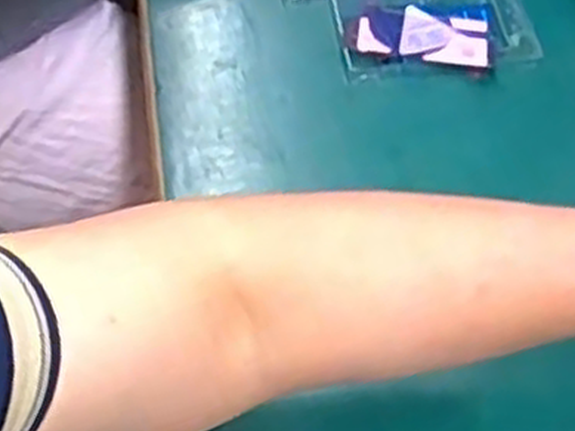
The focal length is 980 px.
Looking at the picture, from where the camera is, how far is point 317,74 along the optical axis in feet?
2.002

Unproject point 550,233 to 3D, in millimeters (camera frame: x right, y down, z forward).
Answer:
(107, 8, 393)

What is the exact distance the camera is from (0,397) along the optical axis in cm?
29.4

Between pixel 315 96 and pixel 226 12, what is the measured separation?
3.47 inches

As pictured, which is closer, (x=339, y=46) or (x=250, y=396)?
(x=250, y=396)

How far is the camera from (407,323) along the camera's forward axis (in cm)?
38.7

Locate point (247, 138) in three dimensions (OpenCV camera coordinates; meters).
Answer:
(-0.023, -0.046, 0.579)

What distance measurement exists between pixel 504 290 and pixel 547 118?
24.7 cm

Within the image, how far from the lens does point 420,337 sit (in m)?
0.392

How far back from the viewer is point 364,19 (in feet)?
2.038

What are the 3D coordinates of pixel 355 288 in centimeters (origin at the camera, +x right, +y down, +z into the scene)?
(2.7, 2.8, 37.9)

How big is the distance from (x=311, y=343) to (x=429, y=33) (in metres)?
0.304

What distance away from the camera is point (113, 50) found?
784 mm

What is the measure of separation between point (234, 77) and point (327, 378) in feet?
0.861

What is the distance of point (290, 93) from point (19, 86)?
0.872 ft

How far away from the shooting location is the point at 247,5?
64.0 cm

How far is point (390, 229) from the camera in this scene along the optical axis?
0.379 metres

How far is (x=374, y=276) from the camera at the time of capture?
0.379 meters

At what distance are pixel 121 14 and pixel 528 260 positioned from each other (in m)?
0.544
